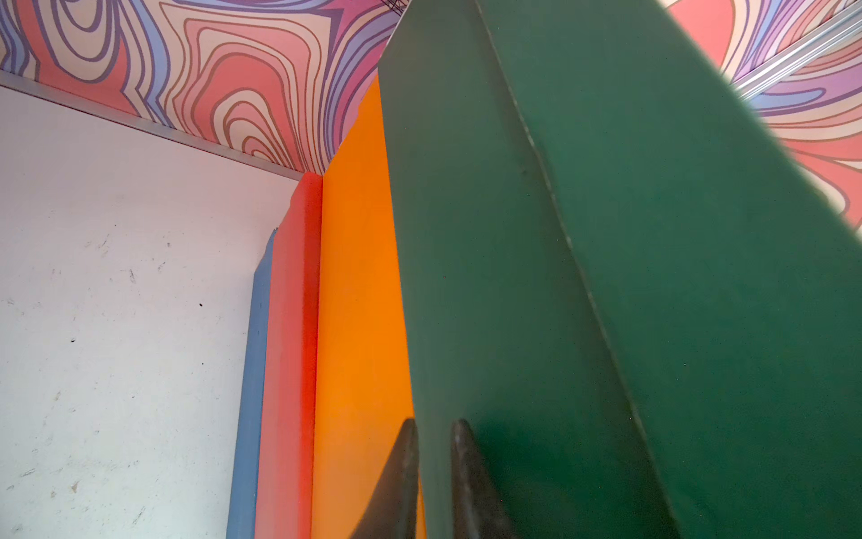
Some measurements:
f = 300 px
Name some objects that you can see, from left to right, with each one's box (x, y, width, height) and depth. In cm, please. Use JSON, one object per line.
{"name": "blue book", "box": [226, 231, 50, 308], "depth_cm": 28.1}
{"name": "red book", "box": [255, 173, 67, 366], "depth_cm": 20.4}
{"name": "orange book", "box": [312, 80, 101, 459], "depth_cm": 16.0}

